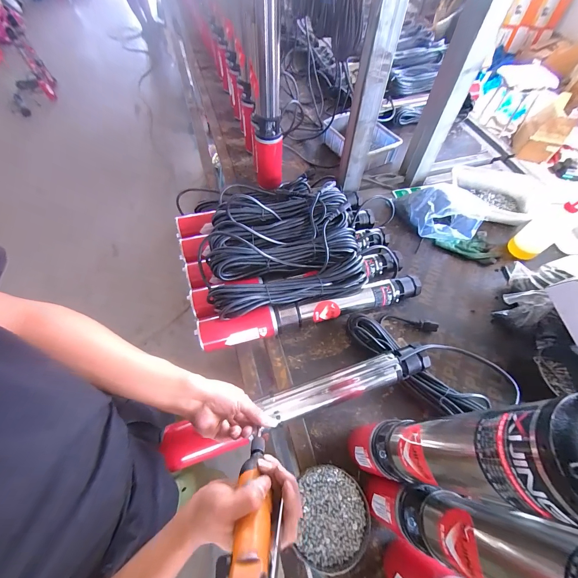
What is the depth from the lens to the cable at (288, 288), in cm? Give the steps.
Edges: (208, 303), (366, 269)
Real size across the view: about 34.7 cm
Size in pixels = sqrt((366 - 208)^2 + (303 - 269)^2) = 162 px
Focal length: about 280 px
Depth = focal length * real size / size in pixels = 280 * 34.7 / 162 = 60.0 cm
